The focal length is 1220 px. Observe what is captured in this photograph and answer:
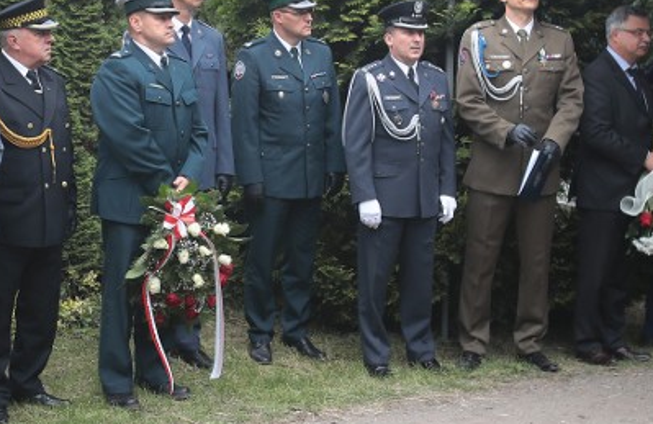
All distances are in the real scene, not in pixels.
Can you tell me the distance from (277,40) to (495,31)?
1183mm

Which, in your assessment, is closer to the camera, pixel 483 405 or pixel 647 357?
pixel 483 405

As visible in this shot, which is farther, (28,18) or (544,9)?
(544,9)

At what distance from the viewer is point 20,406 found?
222 inches

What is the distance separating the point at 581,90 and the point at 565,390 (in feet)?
5.41

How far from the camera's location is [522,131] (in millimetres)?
6513

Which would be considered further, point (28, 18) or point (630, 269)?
point (630, 269)

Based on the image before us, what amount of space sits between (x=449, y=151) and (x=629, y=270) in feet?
4.62

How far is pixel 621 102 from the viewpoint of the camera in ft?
22.6

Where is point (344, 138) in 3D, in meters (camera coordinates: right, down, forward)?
(0.09, -0.39, 6.53)

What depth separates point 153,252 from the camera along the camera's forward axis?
568cm

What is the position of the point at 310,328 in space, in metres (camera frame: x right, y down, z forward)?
(-0.10, 0.71, 7.57)

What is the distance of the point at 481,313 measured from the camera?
6895mm

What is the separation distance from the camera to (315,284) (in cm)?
728

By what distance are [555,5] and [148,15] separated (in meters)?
2.85

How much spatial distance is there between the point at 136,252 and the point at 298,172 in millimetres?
1177

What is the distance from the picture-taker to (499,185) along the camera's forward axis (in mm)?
6751

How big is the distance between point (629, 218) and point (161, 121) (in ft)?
9.27

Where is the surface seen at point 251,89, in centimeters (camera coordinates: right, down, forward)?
(-40, -66, 654)

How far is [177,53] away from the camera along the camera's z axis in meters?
6.33

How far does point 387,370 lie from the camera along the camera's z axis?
6543 mm
